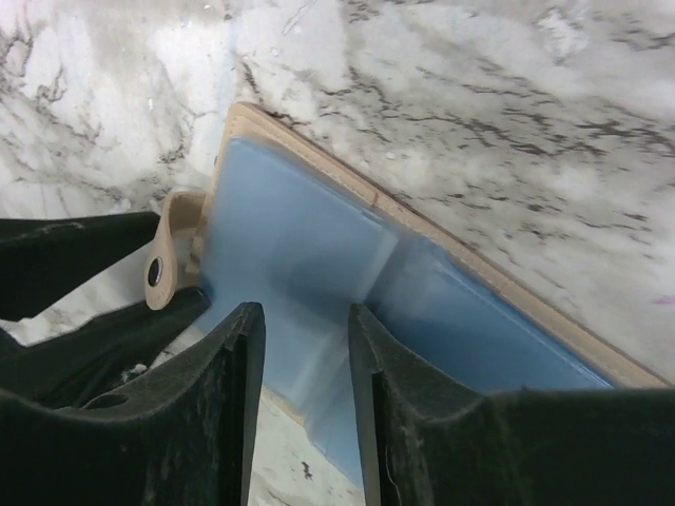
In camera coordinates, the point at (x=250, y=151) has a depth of 15.3 centimetres.
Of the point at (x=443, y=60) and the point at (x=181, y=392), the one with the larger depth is the point at (x=443, y=60).
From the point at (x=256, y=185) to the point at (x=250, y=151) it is 1.1 centimetres.
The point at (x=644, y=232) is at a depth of 10.6 centimetres.
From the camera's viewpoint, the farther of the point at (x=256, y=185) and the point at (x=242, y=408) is the point at (x=256, y=185).
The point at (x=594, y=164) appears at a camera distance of 10.7 centimetres.
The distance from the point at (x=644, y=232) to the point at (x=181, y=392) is 10.5 centimetres.
